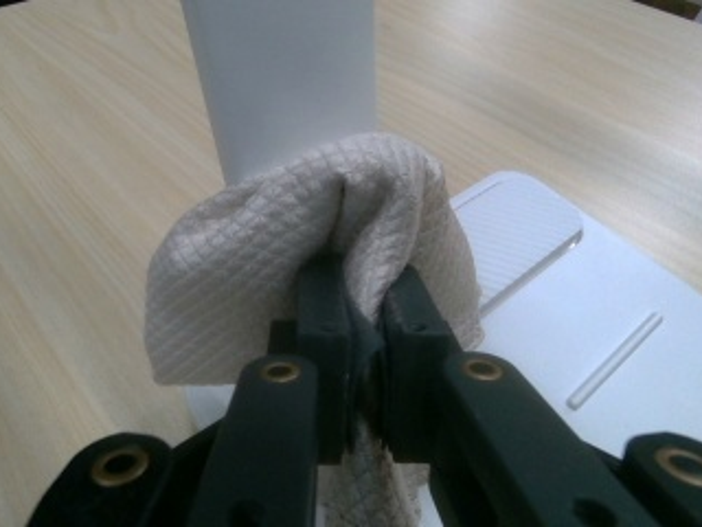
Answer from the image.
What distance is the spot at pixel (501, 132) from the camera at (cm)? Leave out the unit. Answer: 27.2
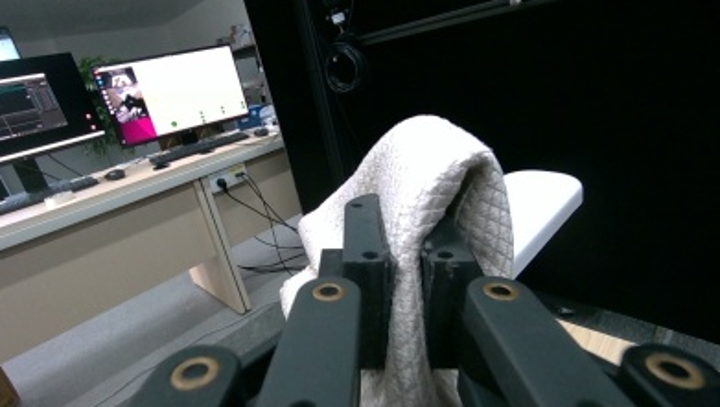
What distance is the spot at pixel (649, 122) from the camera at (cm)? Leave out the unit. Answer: 94.9
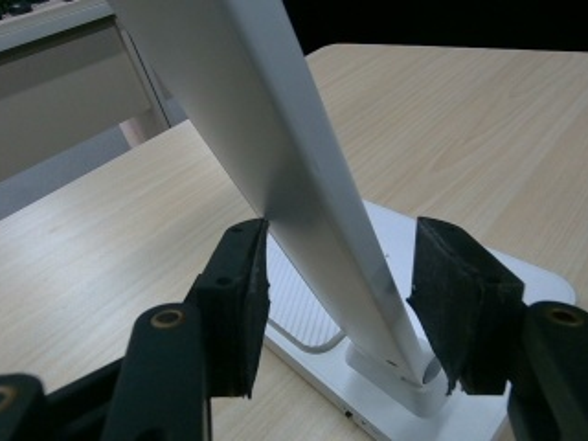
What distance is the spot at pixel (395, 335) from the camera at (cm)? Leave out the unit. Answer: 11.5
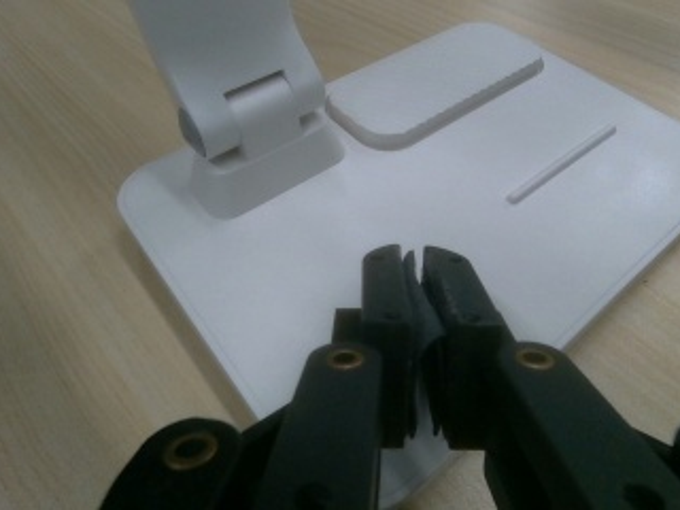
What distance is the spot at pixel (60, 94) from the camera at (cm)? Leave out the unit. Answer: 21.3
